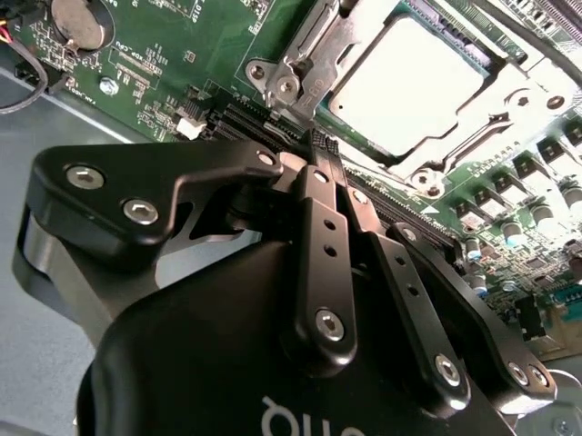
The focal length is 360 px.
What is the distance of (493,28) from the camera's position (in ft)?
0.38

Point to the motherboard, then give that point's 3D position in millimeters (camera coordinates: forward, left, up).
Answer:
(172,55), at (145, 47, 65)

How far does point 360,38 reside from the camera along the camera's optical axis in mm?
120

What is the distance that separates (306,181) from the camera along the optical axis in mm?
118

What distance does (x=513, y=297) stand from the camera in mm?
214

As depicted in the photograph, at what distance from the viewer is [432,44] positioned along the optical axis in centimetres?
11.7

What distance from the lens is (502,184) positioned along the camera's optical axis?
6.10 inches

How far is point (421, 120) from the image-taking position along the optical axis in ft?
0.45

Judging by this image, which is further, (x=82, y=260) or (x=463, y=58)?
(x=463, y=58)

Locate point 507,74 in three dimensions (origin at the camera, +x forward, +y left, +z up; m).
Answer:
(0.120, -0.073, 0.048)

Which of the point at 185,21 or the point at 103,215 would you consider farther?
the point at 185,21

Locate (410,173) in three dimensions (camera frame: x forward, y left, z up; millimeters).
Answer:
(156, -53, 19)

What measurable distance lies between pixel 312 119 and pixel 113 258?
102mm

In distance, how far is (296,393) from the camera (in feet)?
0.20

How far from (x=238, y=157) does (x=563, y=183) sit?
0.14 metres

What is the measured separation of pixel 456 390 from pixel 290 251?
4.7 centimetres

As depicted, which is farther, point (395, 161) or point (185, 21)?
point (395, 161)
